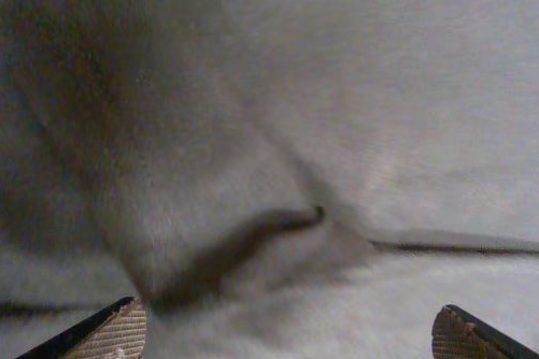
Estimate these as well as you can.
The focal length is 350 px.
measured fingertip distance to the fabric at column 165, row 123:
6.8 cm
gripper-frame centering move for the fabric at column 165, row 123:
3.8 cm left, 4.5 cm up
